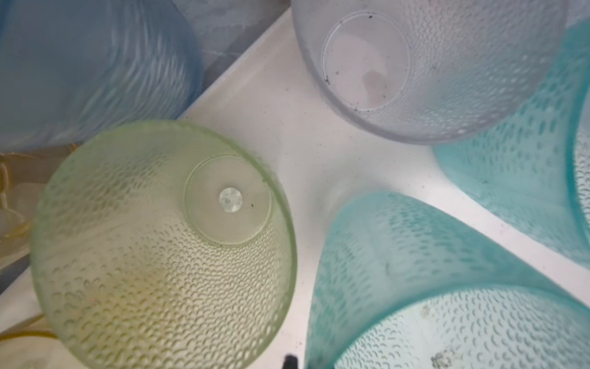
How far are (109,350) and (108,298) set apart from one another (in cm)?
1.7

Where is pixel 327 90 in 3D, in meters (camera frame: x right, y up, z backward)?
(0.009, 0.025, -0.097)

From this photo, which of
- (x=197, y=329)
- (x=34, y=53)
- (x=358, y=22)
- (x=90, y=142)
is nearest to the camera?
(x=34, y=53)

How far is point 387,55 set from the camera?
18.8 cm

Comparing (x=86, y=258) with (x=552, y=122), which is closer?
(x=552, y=122)

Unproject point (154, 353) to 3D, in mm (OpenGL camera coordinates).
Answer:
(-45, -51, -117)

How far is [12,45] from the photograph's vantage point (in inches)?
2.45

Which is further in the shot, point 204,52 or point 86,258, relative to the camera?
point 204,52

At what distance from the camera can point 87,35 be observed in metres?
0.083

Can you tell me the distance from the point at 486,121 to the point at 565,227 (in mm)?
33

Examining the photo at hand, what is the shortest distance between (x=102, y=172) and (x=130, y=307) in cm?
4.9

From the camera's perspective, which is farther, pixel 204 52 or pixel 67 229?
pixel 204 52

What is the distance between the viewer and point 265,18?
0.625 feet

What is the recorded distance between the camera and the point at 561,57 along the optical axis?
0.298 feet

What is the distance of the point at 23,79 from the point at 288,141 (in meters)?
0.135

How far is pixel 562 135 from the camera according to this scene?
0.271 ft

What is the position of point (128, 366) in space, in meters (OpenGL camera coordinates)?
(-0.051, -0.052, -0.111)

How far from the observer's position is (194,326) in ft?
0.432

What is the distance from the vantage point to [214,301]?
147 mm

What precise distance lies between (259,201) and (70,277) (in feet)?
0.335

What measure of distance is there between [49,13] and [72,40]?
11 millimetres

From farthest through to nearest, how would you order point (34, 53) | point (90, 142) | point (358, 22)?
point (358, 22)
point (90, 142)
point (34, 53)

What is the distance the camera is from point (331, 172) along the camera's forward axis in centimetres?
19.7
